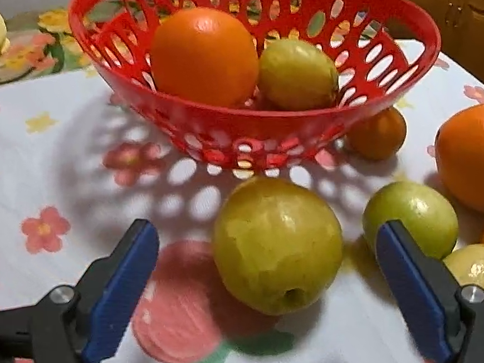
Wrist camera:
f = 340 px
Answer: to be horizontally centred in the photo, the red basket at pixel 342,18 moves left.
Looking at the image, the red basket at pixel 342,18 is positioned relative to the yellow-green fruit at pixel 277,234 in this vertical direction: up.
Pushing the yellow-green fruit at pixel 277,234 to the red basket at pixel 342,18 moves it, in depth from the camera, farther
